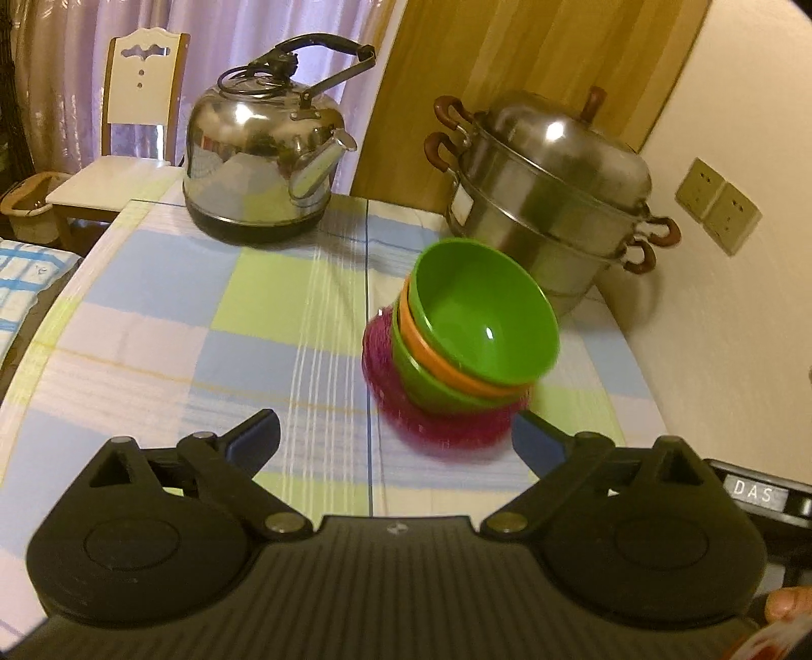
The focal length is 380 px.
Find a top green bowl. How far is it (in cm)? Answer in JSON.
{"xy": [475, 303], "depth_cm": 37.8}
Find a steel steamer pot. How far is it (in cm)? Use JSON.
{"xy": [545, 189], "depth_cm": 39.4}
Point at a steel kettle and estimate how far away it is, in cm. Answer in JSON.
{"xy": [266, 138], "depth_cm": 38.7}
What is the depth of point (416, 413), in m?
0.339
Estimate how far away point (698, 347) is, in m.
0.441
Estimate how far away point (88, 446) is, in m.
0.240
